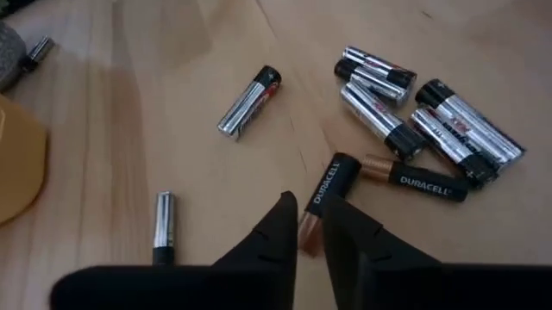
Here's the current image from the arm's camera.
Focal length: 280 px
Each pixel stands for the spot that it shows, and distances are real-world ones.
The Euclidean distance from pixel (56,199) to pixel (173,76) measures 11.8 cm.
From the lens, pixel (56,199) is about 19.0 cm away.
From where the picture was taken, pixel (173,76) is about 21.1 cm away.
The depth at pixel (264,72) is 16.7 cm.
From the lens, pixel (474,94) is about 13.6 cm away.
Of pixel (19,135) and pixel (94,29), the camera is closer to pixel (19,135).
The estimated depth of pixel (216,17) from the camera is 22.9 cm.
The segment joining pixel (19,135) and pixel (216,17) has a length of 16.7 cm.
